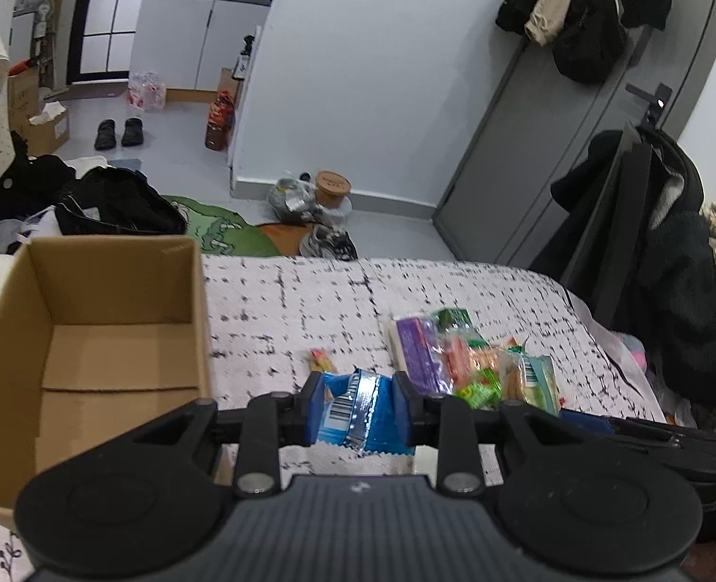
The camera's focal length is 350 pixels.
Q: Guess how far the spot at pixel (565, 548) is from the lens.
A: Roughly 3.6 centimeters.
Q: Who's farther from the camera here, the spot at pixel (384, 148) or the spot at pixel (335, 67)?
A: It's the spot at pixel (384, 148).
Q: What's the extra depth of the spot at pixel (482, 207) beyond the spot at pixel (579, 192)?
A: About 68.9 centimeters further away.
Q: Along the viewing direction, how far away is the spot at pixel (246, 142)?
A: 119.1 centimeters, roughly.
